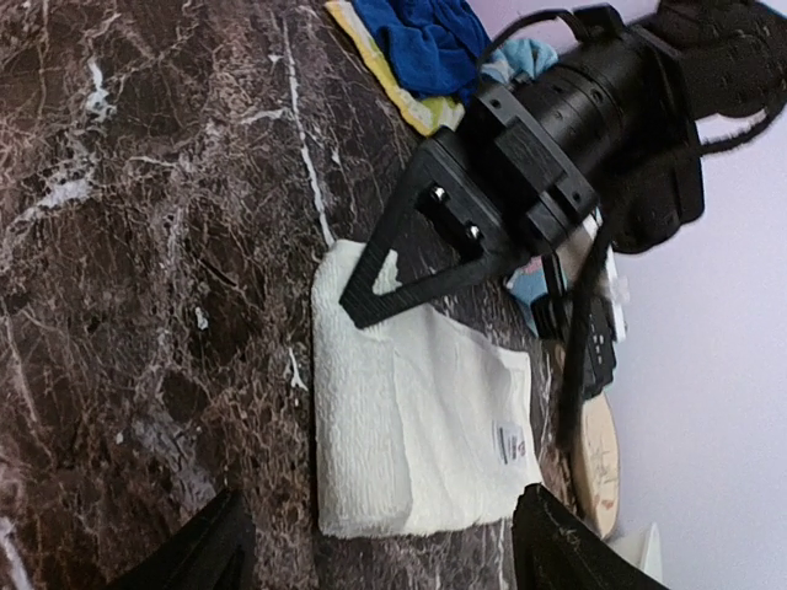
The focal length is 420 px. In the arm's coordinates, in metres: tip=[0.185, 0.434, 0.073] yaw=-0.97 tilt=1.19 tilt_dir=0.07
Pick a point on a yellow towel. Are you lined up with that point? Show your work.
Yellow towel: at (431, 113)
Spot straight below the gripper: (240, 499)
Error right in the image ≈ 0.126 m
Error up in the image ≈ 0.308 m
Image right, in the arm's axes = (cos(yaw), sin(yaw)) = (cos(-0.97), sin(-0.97)) = (0.565, -0.825)
Image up, in the arm's axes = (-sin(yaw), cos(yaw)) = (0.825, 0.565)
Move = error right × image right + error up × image up = 0.126 × (0.565, -0.825) + 0.308 × (0.825, 0.565) = (0.325, 0.070) m
New position = tip + move = (0.185, 0.434) + (0.325, 0.070) = (0.510, 0.504) m
Distance to move = √(0.325² + 0.070²) = 0.332 m
Lined up (within 0.02 m)? 0.332 ≥ 0.02, so no
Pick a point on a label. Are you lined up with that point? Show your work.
Label: at (509, 435)
Spot straight below the gripper: (240, 499)
Error right in the image ≈ 0.186 m
Error up in the image ≈ 0.041 m
Image right, in the arm's axes = (cos(yaw), sin(yaw)) = (cos(-0.97), sin(-0.97)) = (0.565, -0.825)
Image up, in the arm's axes = (-sin(yaw), cos(yaw)) = (0.825, 0.565)
Move = error right × image right + error up × image up = 0.186 × (0.565, -0.825) + 0.041 × (0.825, 0.565) = (0.139, -0.130) m
New position = tip + move = (0.185, 0.434) + (0.139, -0.130) = (0.324, 0.304) m
Distance to move = √(0.139² + (-0.130)²) = 0.190 m
Lined up (within 0.02 m)? 0.190 ≥ 0.02, so no
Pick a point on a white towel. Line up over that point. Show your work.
White towel: at (424, 435)
Spot straight below the gripper: (240, 499)
Error right in the image ≈ 0.083 m
Error up in the image ≈ 0.032 m
Image right, in the arm's axes = (cos(yaw), sin(yaw)) = (cos(-0.97), sin(-0.97)) = (0.565, -0.825)
Image up, in the arm's axes = (-sin(yaw), cos(yaw)) = (0.825, 0.565)
Move = error right × image right + error up × image up = 0.083 × (0.565, -0.825) + 0.032 × (0.825, 0.565) = (0.073, -0.050) m
New position = tip + move = (0.185, 0.434) + (0.073, -0.050) = (0.258, 0.384) m
Distance to move = √(0.073² + (-0.050)²) = 0.088 m
Lined up to begin with (within 0.02 m)? 0.088 ≥ 0.02, so no
